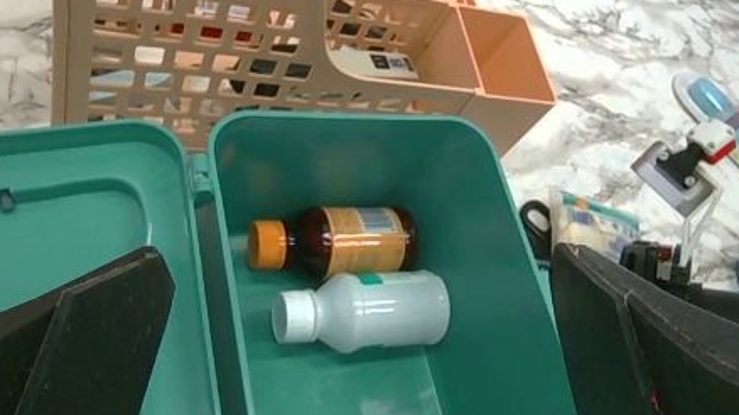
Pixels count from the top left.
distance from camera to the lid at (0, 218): 277 mm.
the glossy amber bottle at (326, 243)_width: 40 mm.
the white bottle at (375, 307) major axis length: 104 mm.
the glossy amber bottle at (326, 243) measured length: 102 mm.
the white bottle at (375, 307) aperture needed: 39 mm.
